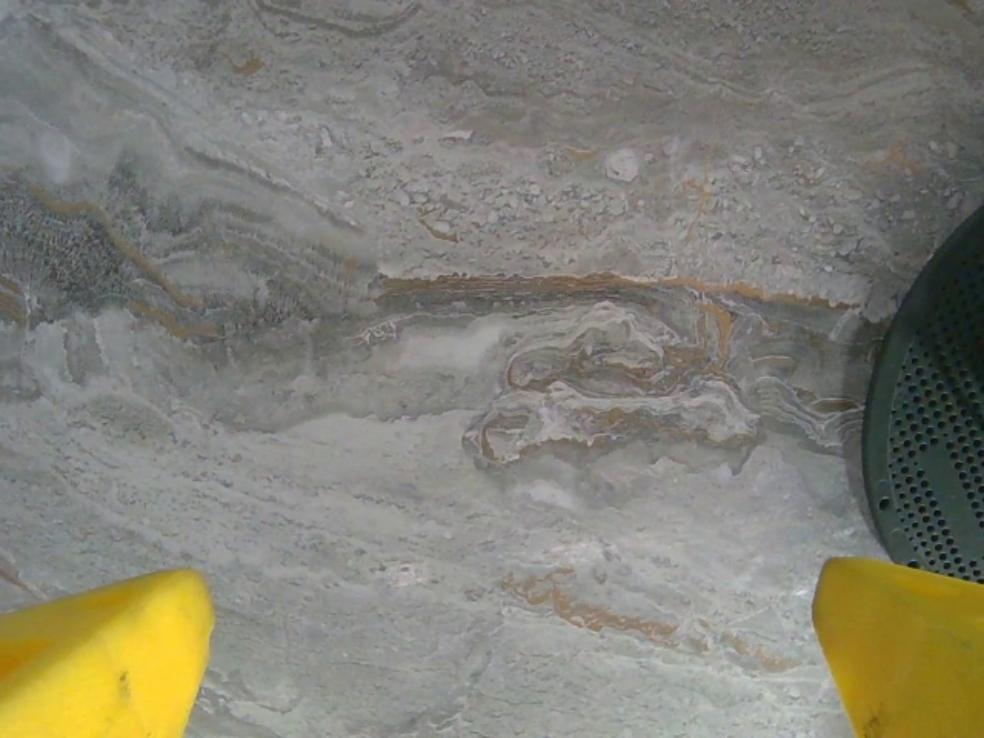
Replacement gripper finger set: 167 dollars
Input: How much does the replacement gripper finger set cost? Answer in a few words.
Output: 167 dollars
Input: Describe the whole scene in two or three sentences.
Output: The view looks down on a grey stone-patterned surface with swirling white, brown and orange veins. Two yellow gripper fingers come in from the lower left and lower right corners. A dark, rounded object dotted with small holes is partly visible at the right edge.
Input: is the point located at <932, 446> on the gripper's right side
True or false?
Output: True
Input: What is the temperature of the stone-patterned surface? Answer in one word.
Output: Unknown
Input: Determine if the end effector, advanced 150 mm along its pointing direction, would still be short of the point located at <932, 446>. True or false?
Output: False
